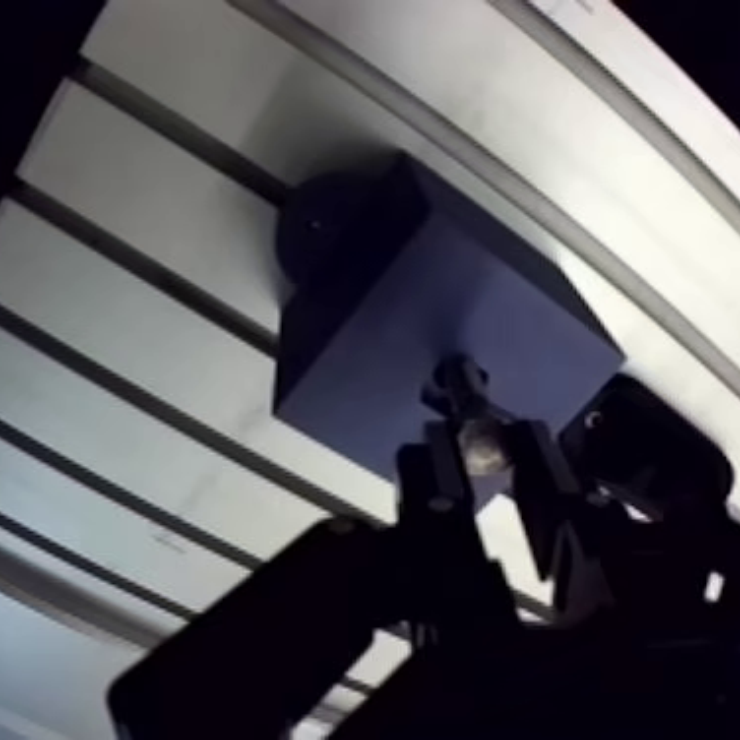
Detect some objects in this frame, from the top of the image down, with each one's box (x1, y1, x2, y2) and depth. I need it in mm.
1. blue box: [274, 154, 622, 480]; 195 mm
2. black round object: [276, 173, 370, 285]; 248 mm

